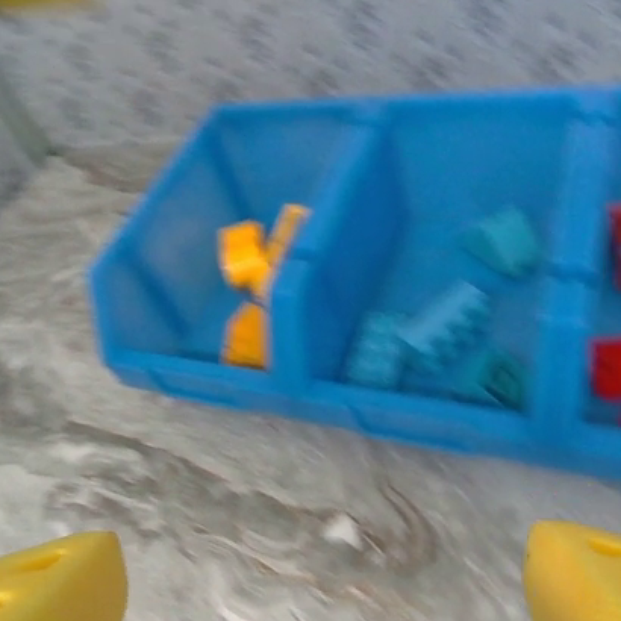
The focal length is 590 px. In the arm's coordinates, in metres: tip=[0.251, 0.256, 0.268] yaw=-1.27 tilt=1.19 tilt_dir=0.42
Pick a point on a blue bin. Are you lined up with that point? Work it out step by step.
Blue bin: at (394, 174)
Spot straight below the gripper: below the picture
Gap right in the picture ≈ 0.010 m
Gap up in the picture ≈ 0.361 m
Picture right, in the arm's axes = (cos(yaw), sin(yaw)) = (cos(-1.27), sin(-1.27)) = (0.296, -0.955)
Picture up, in the arm's axes = (-sin(yaw), cos(yaw)) = (0.955, 0.296)
Move = gap right · picture right + gap up · picture up = 0.010 · (0.296, -0.955) + 0.361 · (0.955, 0.296) = (0.348, 0.097) m
New position = tip + move = (0.251, 0.256) + (0.348, 0.097) = (0.599, 0.353) m
Distance to move = √(0.348² + 0.097²) = 0.361 m
Lined up (within 0.02 m)? 0.361 ≥ 0.02, so no
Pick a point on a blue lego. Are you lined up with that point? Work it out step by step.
Blue lego: at (502, 240)
Spot straight below the gripper: below the picture
Gap right in the picture ≈ 0.077 m
Gap up in the picture ≈ 0.300 m
Picture right, in the arm's axes = (cos(yaw), sin(yaw)) = (cos(-1.27), sin(-1.27)) = (0.296, -0.955)
Picture up, in the arm's axes = (-sin(yaw), cos(yaw)) = (0.955, 0.296)
Move = gap right · picture right + gap up · picture up = 0.077 · (0.296, -0.955) + 0.300 · (0.955, 0.296) = (0.309, 0.015) m
New position = tip + move = (0.251, 0.256) + (0.309, 0.015) = (0.560, 0.271) m
Distance to move = √(0.309² + 0.015²) = 0.309 m
Lined up (within 0.02 m)? 0.309 ≥ 0.02, so no
